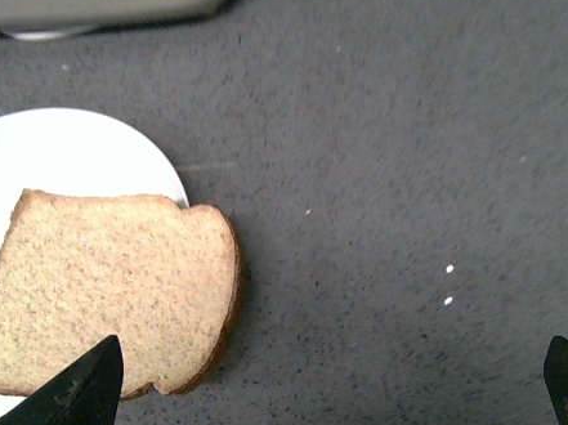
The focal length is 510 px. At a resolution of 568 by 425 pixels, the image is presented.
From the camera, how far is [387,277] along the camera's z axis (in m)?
0.269

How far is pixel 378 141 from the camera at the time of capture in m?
0.305

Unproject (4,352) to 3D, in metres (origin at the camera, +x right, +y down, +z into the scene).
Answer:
(-0.136, 0.068, 0.245)

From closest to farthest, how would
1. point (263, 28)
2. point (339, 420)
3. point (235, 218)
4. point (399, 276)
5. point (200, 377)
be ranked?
point (200, 377) < point (339, 420) < point (399, 276) < point (235, 218) < point (263, 28)

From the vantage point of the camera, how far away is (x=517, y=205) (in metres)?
0.282

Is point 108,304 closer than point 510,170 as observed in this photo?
Yes

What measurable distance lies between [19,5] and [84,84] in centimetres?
5.9

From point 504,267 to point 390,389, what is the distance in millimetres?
88

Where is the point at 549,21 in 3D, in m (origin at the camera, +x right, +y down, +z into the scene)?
(0.172, -0.124, 0.337)

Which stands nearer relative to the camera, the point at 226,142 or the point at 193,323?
the point at 193,323

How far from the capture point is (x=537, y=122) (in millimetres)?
304

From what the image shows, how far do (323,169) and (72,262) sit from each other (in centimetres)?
14.6

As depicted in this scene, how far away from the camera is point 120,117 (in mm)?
327

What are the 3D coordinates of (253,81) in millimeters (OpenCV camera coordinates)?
(-20, -83, 331)

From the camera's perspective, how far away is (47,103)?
13.25 inches

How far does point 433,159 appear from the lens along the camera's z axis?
298 mm

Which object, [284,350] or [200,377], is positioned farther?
[284,350]

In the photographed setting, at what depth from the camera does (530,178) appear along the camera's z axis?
28.8 centimetres

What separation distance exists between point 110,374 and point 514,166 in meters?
0.265

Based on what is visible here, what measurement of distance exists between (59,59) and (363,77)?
0.205m

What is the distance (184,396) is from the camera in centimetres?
25.1

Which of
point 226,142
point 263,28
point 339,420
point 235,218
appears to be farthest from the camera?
point 263,28

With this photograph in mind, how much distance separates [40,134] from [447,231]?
0.245m
